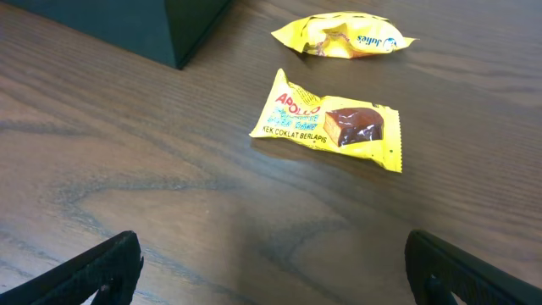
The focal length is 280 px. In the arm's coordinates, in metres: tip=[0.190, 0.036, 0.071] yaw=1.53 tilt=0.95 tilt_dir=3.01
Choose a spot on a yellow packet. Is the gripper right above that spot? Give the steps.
Yellow packet: at (351, 127)
Where the gripper would land: (250, 275)
Offset right in the image ≈ 0.065 m
Offset up in the image ≈ 0.096 m
Image right, in the arm's axes = (cos(yaw), sin(yaw)) = (cos(1.53), sin(1.53)) = (0.041, 0.999)
Image up, in the arm's axes = (-sin(yaw), cos(yaw)) = (-0.999, 0.041)
Move = offset right · image right + offset up · image up = 0.065 · (0.041, 0.999) + 0.096 · (-0.999, 0.041) = (-0.093, 0.069) m
New position = tip + move = (0.190, 0.036) + (-0.093, 0.069) = (0.097, 0.105) m
Length of the move = √((-0.093)² + 0.069²) = 0.116 m
Lined up (within 0.02 m)? 0.116 ≥ 0.02, so no
